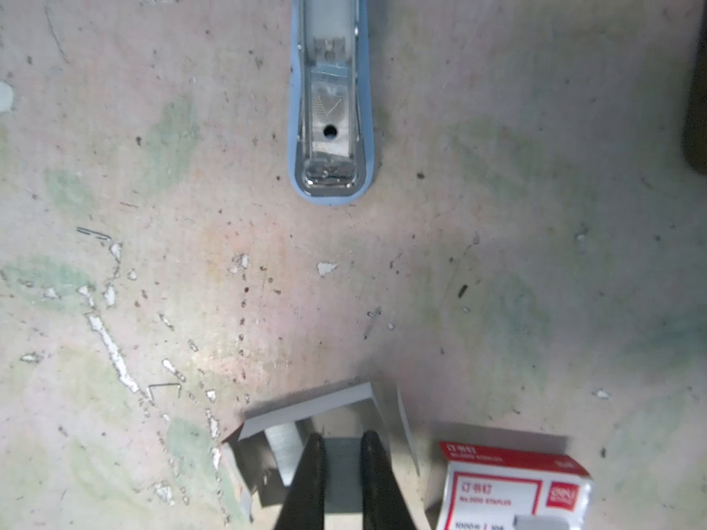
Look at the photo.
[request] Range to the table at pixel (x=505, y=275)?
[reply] 11.1 cm
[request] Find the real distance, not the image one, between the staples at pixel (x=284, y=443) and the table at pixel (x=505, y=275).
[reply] 9.8 cm
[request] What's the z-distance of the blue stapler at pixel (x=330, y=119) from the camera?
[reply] 9.8 cm
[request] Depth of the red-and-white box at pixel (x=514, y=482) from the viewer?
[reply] 10.5 cm
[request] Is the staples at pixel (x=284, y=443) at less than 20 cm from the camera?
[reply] yes
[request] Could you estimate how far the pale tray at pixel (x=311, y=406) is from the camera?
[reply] 10.8 cm
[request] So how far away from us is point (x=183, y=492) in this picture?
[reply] 11.6 cm
